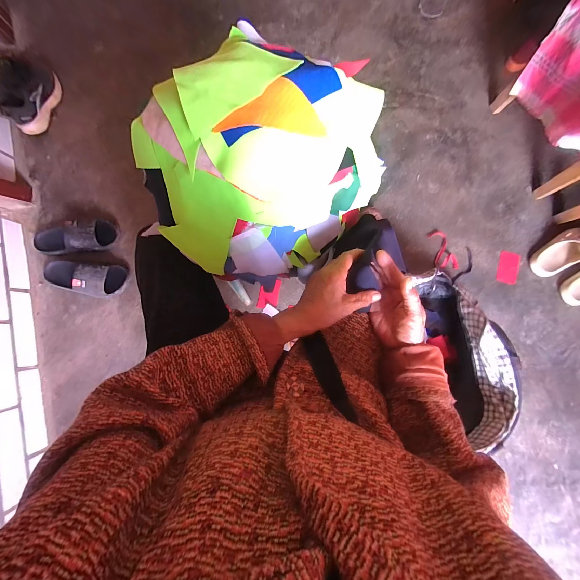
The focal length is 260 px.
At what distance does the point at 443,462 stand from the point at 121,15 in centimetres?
154.8

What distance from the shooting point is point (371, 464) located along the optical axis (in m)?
0.219

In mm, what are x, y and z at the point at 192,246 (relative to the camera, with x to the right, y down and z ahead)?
(-137, -62, 363)

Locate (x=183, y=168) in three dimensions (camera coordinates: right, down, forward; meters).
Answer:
(-0.126, -0.144, 0.306)

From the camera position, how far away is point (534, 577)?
16.3 centimetres

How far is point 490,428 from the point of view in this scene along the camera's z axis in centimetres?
60.0

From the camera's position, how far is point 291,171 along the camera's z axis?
0.999 ft

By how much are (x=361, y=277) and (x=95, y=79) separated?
1.269 m

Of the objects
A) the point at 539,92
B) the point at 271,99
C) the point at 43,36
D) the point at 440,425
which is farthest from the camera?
the point at 43,36

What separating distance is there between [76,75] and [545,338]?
1.863 meters

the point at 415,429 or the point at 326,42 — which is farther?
the point at 326,42

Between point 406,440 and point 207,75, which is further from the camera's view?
point 406,440

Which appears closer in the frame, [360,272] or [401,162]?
[360,272]

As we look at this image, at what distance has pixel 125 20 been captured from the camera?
926mm

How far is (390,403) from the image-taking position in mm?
359

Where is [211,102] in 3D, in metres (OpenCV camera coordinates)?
(-0.084, -0.201, 0.276)

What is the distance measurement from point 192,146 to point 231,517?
13.16 inches

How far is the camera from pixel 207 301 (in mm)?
488

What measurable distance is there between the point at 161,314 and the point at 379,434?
0.359 m

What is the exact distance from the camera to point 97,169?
2.969ft

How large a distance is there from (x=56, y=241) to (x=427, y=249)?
1195mm

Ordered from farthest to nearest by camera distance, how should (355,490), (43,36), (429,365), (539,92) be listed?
(43,36)
(539,92)
(429,365)
(355,490)

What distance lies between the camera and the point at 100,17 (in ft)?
3.057
